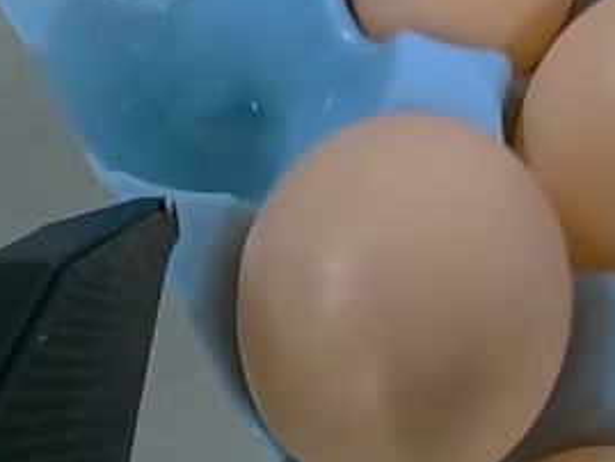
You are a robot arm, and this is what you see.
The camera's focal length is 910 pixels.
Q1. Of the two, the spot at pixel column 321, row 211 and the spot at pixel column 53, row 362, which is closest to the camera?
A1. spot at pixel column 53, row 362

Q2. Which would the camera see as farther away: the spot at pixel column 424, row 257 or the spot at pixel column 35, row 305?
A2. spot at pixel column 424, row 257

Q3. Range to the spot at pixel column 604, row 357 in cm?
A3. 11.3

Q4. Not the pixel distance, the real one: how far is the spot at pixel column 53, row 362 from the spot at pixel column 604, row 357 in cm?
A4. 7.0

